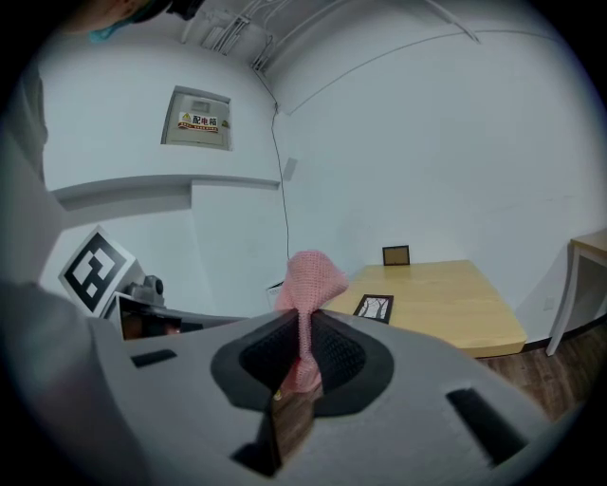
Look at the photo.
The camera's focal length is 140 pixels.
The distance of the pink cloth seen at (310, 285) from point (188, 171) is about 0.918 m.
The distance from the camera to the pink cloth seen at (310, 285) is 0.104 m.
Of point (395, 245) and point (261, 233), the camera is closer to point (395, 245).
